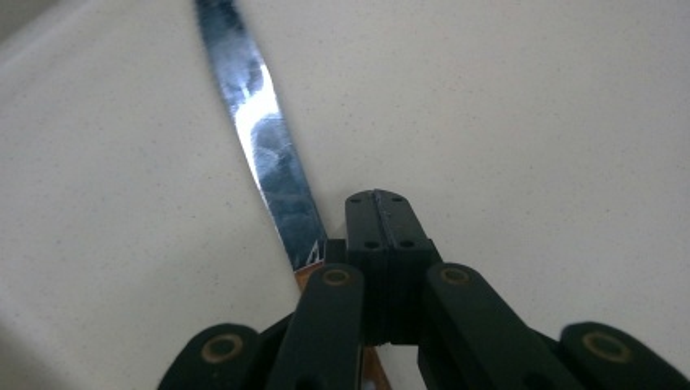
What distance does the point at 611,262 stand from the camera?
5.10 inches

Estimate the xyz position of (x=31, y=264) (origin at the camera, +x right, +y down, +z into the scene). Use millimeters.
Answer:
(-90, 20, 101)

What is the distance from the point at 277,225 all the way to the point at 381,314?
0.048 meters

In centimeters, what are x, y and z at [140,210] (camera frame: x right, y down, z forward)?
(-6.3, 0.5, 10.8)

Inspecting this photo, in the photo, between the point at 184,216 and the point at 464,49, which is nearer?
the point at 184,216

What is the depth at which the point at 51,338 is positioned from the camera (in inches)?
3.90

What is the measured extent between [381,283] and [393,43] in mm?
90

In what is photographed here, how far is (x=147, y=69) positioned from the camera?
0.369 feet

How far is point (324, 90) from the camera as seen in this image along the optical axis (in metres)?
0.121

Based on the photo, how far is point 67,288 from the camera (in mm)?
102

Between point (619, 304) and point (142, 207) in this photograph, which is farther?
point (619, 304)

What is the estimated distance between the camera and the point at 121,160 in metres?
0.108

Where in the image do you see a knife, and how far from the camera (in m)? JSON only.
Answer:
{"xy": [266, 147], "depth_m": 0.115}

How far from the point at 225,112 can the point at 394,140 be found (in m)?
0.057

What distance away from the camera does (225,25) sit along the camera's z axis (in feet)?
0.387

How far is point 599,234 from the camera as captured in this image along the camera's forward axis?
0.130 m
